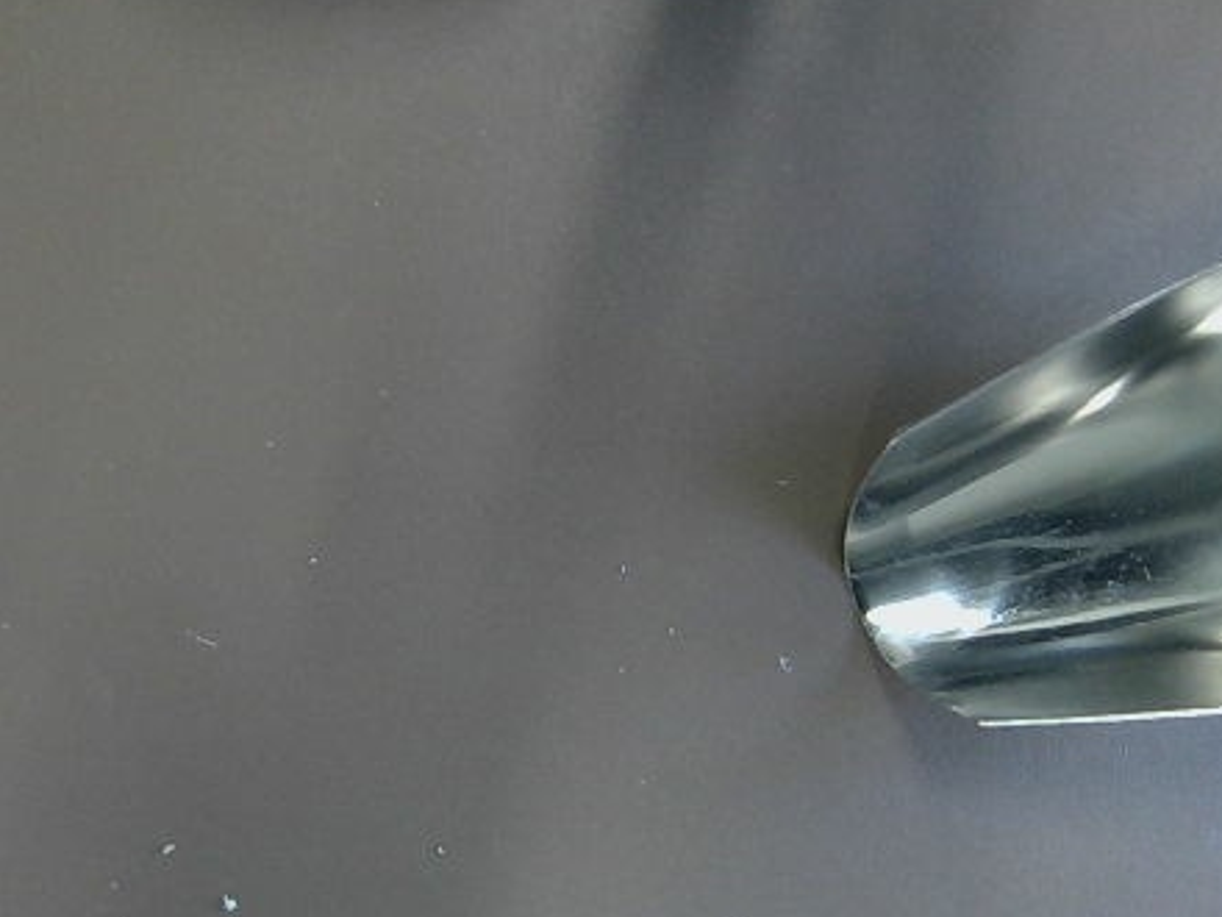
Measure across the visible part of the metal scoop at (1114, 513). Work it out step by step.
Physical size ~ 9.1 cm
Edge pixels: (1105, 321), (1124, 720)
Apparent size = sqrt((1124 - 1105)**2 + (720 - 321)**2) = 399 px
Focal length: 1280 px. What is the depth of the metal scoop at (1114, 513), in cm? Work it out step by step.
Distance = focal length * physical size / apparent size = 1280 * 9.1 / 399 = 29.2 cm
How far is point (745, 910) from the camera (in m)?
0.30
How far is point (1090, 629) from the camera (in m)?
0.29
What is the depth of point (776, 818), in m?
0.31
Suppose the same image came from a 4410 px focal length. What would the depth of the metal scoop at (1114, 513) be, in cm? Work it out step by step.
Distance = focal length * physical size / apparent size = 4410 * 9.1 / 399 = 100.6 cm
